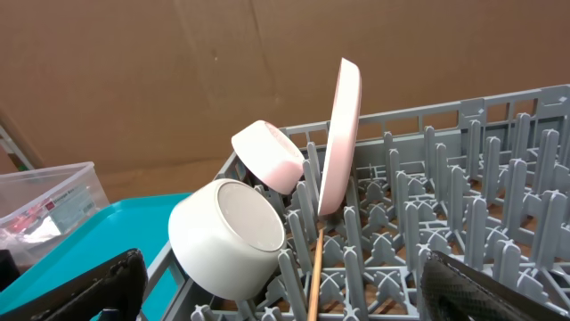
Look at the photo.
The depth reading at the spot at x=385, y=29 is 0.500 metres.
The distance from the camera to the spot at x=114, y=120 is 0.717 metres.
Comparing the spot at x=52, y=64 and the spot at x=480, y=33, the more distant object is the spot at x=52, y=64.
